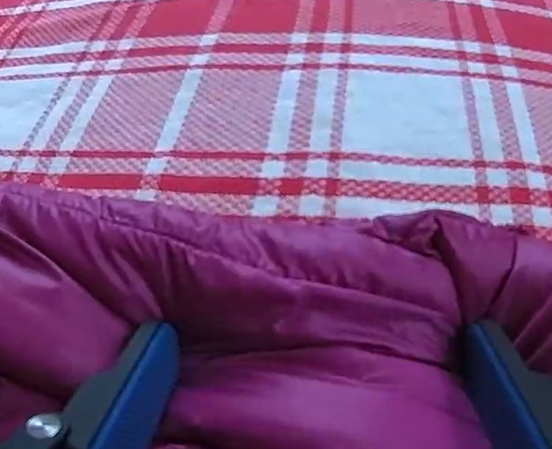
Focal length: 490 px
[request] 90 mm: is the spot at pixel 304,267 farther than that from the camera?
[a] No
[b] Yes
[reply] b
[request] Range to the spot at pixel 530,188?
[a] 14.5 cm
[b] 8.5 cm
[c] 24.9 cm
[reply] a
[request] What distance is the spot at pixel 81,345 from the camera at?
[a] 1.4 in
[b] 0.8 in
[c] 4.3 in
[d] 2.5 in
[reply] c
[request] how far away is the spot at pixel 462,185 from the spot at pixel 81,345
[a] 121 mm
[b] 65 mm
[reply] a
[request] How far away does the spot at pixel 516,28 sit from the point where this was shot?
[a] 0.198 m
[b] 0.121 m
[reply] a
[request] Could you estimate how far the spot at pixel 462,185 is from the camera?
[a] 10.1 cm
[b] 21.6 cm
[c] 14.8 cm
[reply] c
